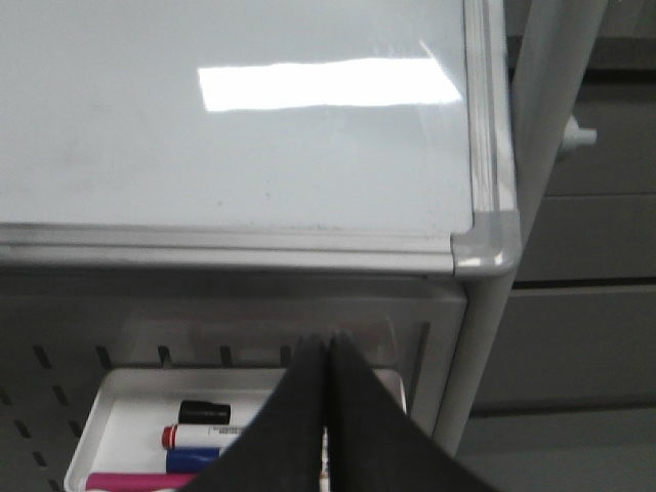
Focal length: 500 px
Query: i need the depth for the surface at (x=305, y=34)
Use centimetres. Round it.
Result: 25 centimetres
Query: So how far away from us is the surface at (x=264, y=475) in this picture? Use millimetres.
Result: 64 millimetres
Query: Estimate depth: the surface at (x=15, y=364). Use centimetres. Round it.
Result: 34 centimetres
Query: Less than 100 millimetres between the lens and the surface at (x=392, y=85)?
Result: No
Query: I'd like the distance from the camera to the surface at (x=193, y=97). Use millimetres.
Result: 241 millimetres
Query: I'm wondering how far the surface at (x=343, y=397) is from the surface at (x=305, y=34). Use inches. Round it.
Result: 8 inches
